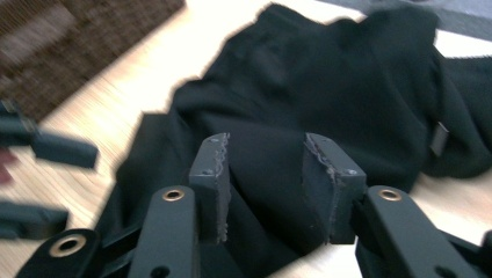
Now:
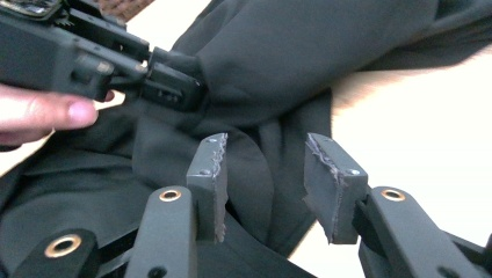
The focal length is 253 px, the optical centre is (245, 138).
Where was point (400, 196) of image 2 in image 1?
on the gripper
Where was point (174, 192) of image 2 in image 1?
on the gripper
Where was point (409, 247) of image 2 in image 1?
on the gripper
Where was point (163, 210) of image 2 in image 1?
on the gripper
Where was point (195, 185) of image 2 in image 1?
on the gripper
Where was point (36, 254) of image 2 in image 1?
on the gripper
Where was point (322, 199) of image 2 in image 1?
on the gripper
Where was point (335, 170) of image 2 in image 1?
on the gripper
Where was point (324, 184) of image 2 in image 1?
on the gripper
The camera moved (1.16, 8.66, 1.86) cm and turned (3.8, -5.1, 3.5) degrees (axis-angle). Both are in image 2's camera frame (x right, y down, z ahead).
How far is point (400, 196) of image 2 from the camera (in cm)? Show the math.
In image 1: it moves with the camera, so can't triangulate
Estimated depth: about 6.7 cm
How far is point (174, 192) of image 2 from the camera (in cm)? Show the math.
In image 1: it moves with the camera, so can't triangulate
Estimated depth: about 7.0 cm
